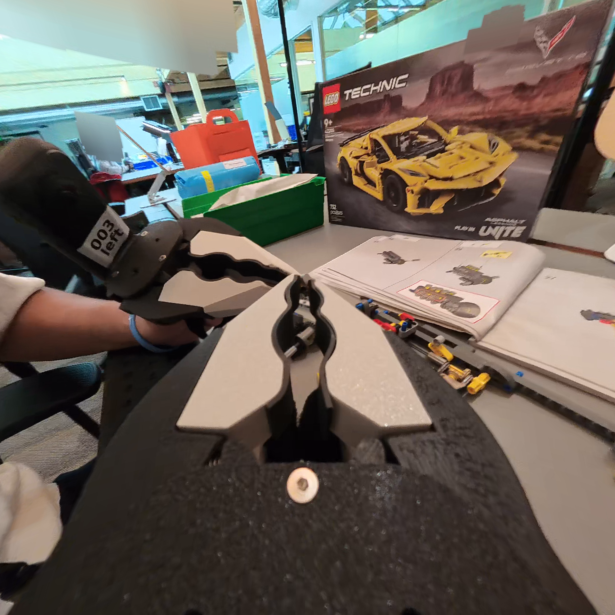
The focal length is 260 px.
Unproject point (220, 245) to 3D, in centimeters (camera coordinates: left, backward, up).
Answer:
(6.2, -18.5, 4.4)

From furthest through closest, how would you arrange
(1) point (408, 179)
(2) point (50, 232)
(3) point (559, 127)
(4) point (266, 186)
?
(4) point (266, 186), (1) point (408, 179), (3) point (559, 127), (2) point (50, 232)

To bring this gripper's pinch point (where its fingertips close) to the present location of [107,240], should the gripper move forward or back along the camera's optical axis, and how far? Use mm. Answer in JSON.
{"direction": "forward", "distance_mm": 42}

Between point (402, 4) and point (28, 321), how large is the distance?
5.869m

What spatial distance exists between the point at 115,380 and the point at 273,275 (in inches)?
8.71

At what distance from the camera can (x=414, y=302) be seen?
312 millimetres

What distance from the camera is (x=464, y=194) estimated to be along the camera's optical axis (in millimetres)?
411

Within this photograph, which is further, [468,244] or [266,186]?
[266,186]

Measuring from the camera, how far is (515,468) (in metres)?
0.169

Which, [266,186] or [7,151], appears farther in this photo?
[266,186]

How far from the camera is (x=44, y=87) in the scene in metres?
4.007

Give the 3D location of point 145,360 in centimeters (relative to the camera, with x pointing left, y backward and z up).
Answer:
(17.6, -28.1, -5.8)

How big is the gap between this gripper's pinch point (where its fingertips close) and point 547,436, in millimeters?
202

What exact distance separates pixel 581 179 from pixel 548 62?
2189mm

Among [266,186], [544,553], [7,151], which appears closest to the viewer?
[544,553]

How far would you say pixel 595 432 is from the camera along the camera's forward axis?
178mm

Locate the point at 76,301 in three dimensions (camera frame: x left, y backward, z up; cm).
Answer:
(27.7, -31.0, 0.7)

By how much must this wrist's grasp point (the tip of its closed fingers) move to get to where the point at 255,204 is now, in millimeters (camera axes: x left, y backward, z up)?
(101, -352, 186)

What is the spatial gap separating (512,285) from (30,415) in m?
0.579

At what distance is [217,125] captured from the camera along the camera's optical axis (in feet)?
3.970

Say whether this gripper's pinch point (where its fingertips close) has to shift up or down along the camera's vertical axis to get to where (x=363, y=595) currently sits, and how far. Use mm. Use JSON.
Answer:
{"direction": "down", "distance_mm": 57}

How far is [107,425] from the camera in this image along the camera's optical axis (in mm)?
220

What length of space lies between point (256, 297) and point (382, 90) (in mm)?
459

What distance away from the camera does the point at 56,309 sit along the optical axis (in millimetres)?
302

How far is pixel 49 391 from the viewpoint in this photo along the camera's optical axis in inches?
12.92

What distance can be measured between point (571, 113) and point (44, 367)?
182.8 centimetres

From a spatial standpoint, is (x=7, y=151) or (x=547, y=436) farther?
(x=547, y=436)
